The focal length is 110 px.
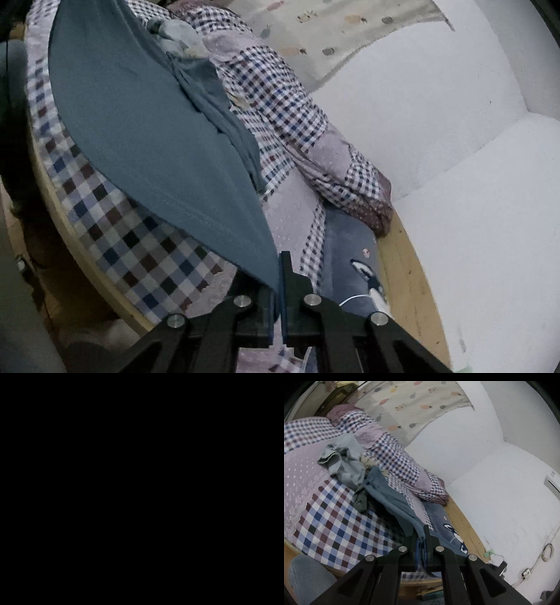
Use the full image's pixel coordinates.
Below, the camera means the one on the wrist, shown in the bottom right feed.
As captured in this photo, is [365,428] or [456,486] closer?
[365,428]

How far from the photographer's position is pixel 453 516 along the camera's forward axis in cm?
149.2

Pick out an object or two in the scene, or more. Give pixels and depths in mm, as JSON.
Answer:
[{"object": "bed", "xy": [336, 519], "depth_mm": 274}]

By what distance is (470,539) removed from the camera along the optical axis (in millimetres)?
1144

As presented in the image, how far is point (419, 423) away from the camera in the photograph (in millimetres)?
1209

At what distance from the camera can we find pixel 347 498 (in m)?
0.366

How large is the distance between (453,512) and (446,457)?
2.941ft

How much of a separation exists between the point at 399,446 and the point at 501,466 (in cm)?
174.7

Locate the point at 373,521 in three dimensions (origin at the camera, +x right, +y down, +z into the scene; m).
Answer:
(-0.211, 0.094, 0.438)

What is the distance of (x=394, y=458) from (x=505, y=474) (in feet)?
5.592

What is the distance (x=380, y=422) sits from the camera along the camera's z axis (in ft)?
3.478

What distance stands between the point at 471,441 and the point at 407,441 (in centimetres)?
114.2

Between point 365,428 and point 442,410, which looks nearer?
point 365,428

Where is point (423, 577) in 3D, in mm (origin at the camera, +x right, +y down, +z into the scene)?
(23, 460, 516)

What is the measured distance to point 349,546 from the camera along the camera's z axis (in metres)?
0.281

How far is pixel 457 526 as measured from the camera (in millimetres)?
1354

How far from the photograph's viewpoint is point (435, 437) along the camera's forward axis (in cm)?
138.4

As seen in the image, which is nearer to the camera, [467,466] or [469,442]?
[469,442]
